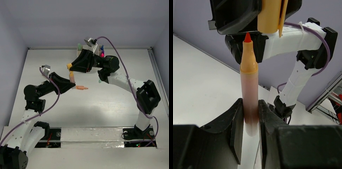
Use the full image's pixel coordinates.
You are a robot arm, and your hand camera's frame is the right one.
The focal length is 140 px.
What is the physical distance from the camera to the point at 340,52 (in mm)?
738

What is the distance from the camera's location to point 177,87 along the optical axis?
533 millimetres

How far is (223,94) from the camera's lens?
0.636 metres

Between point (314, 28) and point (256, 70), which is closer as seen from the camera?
point (256, 70)

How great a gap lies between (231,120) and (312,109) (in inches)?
35.61

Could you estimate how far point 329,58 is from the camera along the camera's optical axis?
1.331 ft

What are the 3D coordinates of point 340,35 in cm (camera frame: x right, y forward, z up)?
(42.1, 70.1, 25.0)

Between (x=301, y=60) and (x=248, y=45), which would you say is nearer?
(x=248, y=45)

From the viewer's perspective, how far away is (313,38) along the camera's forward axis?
13.64 inches

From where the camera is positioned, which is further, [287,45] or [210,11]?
[210,11]

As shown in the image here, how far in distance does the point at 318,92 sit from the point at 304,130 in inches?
35.99

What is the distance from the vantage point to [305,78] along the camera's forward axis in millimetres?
473

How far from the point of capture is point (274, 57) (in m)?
0.821

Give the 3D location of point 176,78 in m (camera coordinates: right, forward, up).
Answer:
(-0.334, 0.564, 0.023)

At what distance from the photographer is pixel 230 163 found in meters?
0.067

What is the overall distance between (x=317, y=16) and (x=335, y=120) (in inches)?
28.55

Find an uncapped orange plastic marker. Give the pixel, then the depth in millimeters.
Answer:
(248,77), 107 millimeters

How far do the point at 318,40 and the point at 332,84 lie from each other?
0.544 meters
